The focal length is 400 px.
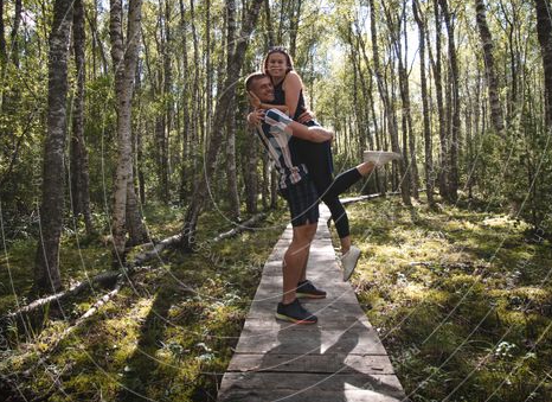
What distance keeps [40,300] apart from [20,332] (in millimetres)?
553

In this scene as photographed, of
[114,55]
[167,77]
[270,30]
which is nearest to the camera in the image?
[114,55]

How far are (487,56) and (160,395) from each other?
42.8ft

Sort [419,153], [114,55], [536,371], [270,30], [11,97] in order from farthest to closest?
[419,153], [270,30], [11,97], [114,55], [536,371]

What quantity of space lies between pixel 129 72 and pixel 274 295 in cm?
463

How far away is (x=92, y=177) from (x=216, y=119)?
10836 millimetres

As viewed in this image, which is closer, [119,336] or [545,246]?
[119,336]

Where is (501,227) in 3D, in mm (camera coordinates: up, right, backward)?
(-642, 5864, -10359)

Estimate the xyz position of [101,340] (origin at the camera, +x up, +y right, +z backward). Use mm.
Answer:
(-1500, -1899, -4429)

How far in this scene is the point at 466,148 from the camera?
31.5 meters

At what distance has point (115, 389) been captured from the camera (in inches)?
135

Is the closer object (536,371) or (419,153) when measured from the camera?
(536,371)

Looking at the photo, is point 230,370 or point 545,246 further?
point 545,246

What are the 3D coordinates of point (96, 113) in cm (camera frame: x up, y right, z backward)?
(324, -654, -1432)

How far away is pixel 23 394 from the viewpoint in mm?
3211

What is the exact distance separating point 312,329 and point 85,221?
9267 millimetres

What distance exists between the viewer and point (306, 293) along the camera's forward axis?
516cm

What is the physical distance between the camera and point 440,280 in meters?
6.13

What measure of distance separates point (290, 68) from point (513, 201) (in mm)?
7100

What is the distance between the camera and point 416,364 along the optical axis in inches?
144

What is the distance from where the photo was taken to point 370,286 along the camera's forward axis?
237 inches

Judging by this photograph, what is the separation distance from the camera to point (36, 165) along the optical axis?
41.4ft

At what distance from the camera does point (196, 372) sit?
360cm
